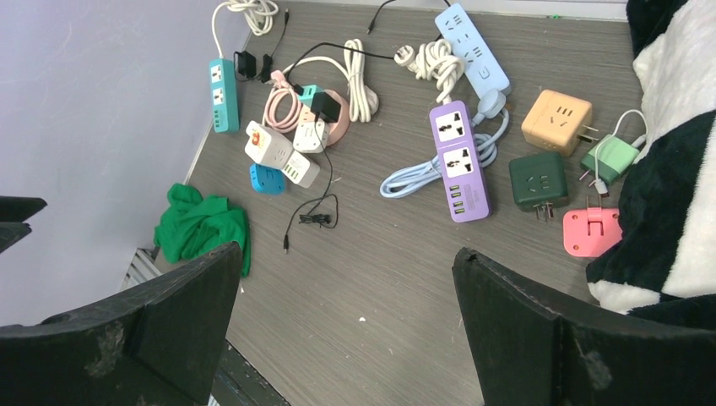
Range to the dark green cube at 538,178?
0.423 metres
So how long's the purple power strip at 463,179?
0.157 metres
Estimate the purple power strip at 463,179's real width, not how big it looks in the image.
0.048 metres
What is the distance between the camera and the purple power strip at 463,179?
0.480 metres
